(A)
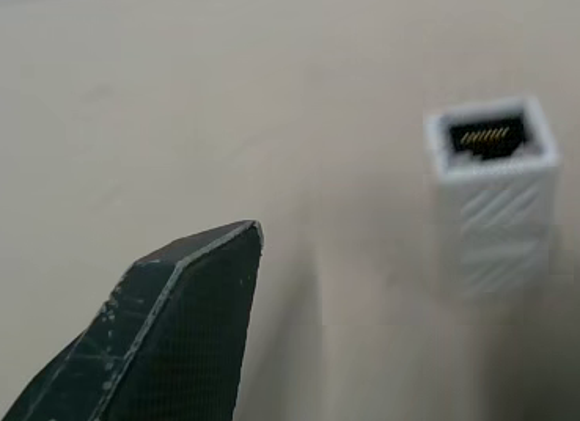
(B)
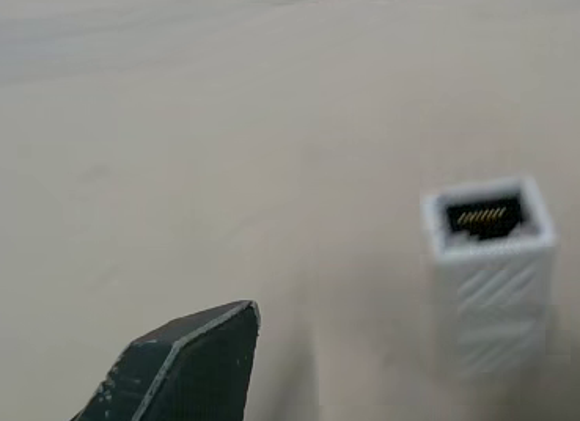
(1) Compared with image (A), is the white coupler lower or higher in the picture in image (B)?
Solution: lower
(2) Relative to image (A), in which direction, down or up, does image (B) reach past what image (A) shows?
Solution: up
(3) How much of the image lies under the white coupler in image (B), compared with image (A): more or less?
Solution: less
